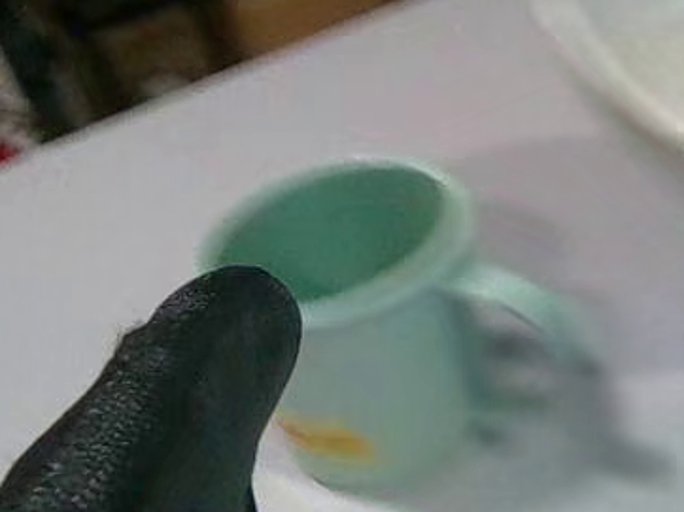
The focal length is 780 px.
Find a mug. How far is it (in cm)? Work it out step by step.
Position in the image: (403, 210)
Edge pixels: (274, 185), (467, 430)
Size in pixels = √((467 - 274)² + (430 - 185)²) = 312 px
Actual size ≈ 10.9 cm
Depth = focal length × actual size / size in pixels = 780 × 10.9 / 312 = 27.2 cm
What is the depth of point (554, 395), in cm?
27.9
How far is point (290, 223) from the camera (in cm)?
27.9
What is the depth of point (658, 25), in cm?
27.6
